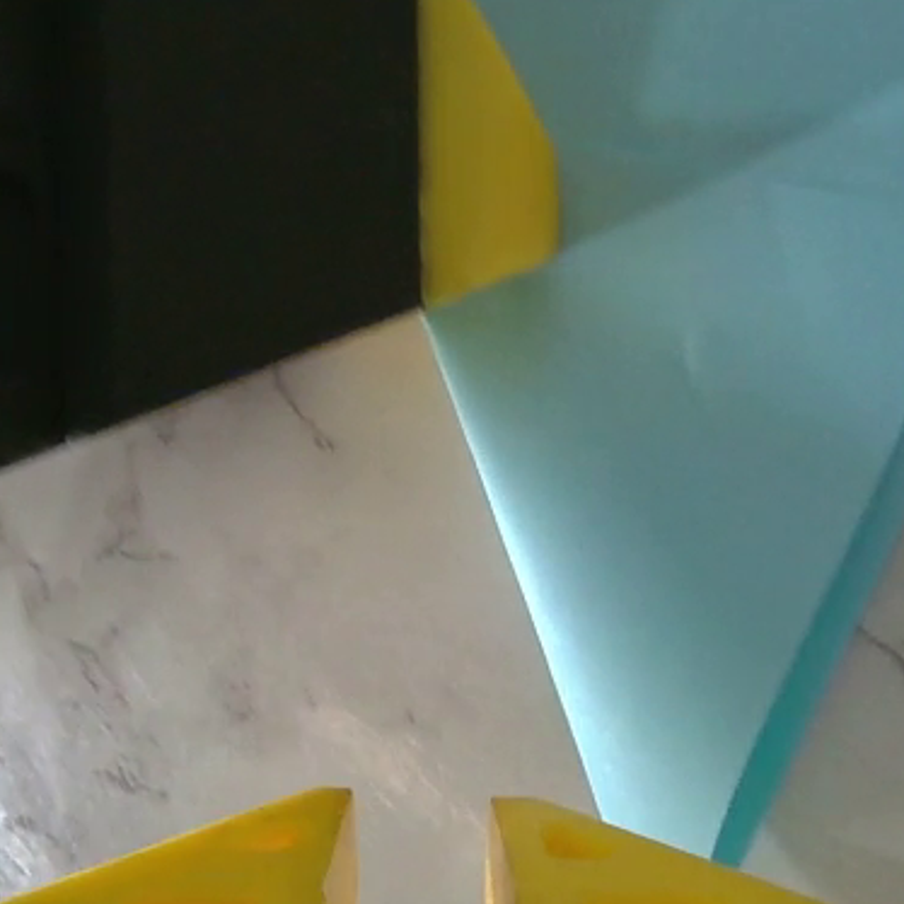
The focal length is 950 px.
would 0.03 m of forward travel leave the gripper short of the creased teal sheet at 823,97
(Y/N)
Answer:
Y
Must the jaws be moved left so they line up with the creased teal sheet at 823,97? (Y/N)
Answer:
N
